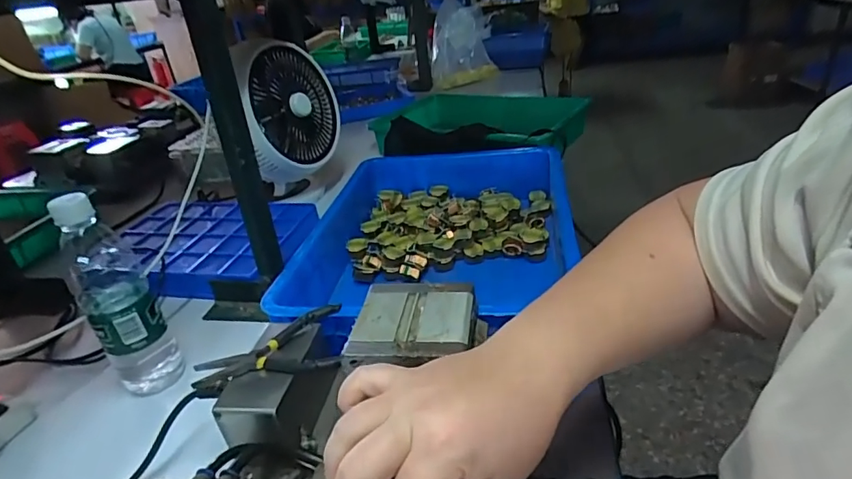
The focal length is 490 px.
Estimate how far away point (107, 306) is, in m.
0.48
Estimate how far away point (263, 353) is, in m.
0.41
